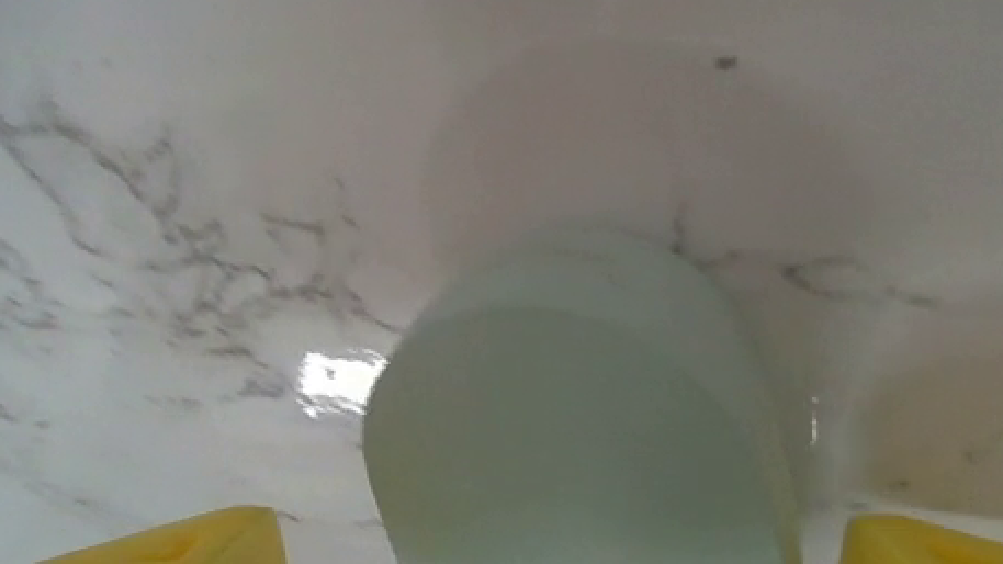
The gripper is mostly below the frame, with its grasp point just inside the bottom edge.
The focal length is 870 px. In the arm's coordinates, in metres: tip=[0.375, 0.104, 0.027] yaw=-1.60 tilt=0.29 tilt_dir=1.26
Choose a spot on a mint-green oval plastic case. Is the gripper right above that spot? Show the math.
Mint-green oval plastic case: at (591, 501)
Spot straight below the gripper: (561, 548)
Offset right in the image ≈ 0.005 m
Offset up in the image ≈ 0.012 m
Image right, in the arm's axes = (cos(yaw), sin(yaw)) = (cos(-1.60), sin(-1.60)) = (-0.029, -1.000)
Image up, in the arm's axes = (-sin(yaw), cos(yaw)) = (1.000, -0.029)
Move = offset right × image right + offset up × image up = 0.005 × (-0.029, -1.000) + 0.012 × (1.000, -0.029) = (0.012, -0.005) m
New position = tip + move = (0.375, 0.104) + (0.012, -0.005) = (0.387, 0.099) m
Distance to move = √(0.012² + (-0.005)²) = 0.013 m
Lined up (within 0.02 m)? 0.013 < 0.02, so yes
